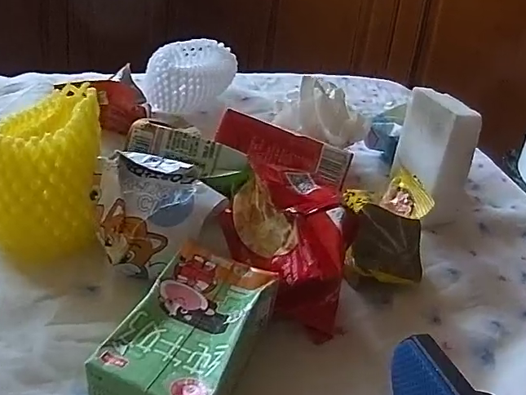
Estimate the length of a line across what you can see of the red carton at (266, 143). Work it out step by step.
Actual size: about 8.4 cm
Opposite edges: (217, 126), (346, 173)
Size in the image = sqrt((346 - 217)^2 + (173 - 126)^2) = 137 px
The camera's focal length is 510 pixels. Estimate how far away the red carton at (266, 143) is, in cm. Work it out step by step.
Depth = focal length * actual size / size in the image = 510 * 8.4 / 137 = 31.3 cm
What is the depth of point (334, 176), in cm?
29.6
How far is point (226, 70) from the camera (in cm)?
42.8
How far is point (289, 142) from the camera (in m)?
0.304
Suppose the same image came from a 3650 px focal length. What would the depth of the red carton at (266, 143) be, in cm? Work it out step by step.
Depth = focal length * actual size / size in the image = 3650 * 8.4 / 137 = 223.8 cm
